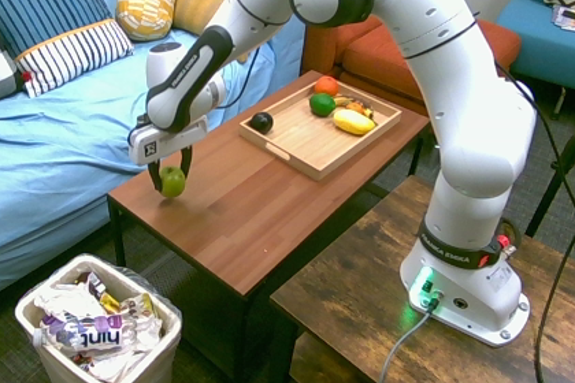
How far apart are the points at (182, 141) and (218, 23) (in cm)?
38.4
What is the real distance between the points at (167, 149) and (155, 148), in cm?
3.6
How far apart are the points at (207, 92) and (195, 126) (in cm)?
20.0
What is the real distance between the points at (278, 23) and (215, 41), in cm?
11.1
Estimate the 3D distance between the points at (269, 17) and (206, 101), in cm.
22.8
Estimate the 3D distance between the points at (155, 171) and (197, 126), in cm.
14.2
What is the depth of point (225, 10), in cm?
93.2
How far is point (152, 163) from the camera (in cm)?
122.3
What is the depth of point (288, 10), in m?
0.906
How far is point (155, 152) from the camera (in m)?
1.204
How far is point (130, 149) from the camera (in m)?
1.187
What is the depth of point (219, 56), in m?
0.936
